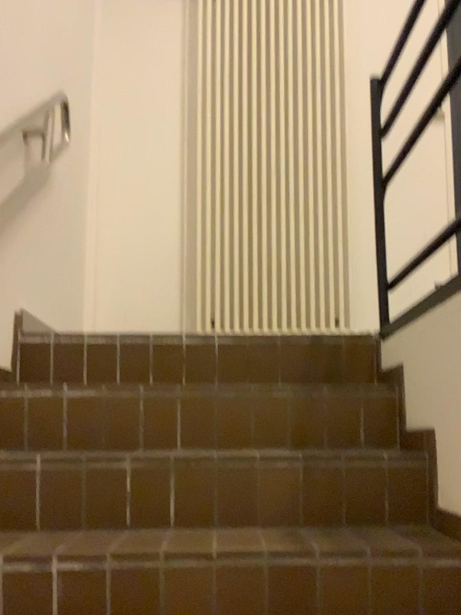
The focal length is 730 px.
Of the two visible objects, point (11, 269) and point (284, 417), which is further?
point (11, 269)

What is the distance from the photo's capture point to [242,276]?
354cm

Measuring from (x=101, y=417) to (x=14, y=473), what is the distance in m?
0.34

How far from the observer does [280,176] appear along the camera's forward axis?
3.60m

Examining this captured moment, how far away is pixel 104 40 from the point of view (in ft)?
12.7

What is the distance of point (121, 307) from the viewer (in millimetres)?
3587

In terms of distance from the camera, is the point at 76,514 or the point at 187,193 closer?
the point at 76,514

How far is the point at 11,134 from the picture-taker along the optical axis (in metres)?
2.33

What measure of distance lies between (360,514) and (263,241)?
6.56 ft

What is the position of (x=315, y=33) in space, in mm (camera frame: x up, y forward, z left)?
(1375, 3708, -429)

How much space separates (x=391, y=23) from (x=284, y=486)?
278 centimetres

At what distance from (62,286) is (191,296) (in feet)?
2.23

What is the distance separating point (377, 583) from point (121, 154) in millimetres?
2791

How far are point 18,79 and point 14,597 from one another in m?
1.65

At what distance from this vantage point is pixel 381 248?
2452 millimetres

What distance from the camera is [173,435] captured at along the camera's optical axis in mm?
2027

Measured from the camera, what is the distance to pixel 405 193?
11.1 feet

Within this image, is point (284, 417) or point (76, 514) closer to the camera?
point (76, 514)

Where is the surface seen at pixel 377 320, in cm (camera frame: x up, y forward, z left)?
(-5, 240, -49)

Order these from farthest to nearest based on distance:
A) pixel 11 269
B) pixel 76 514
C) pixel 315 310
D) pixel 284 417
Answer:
pixel 315 310 → pixel 11 269 → pixel 284 417 → pixel 76 514

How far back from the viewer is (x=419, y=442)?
1.81 metres

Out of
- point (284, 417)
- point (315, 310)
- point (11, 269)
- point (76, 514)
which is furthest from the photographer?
point (315, 310)

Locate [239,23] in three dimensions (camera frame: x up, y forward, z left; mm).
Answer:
(1441, 3762, -47)
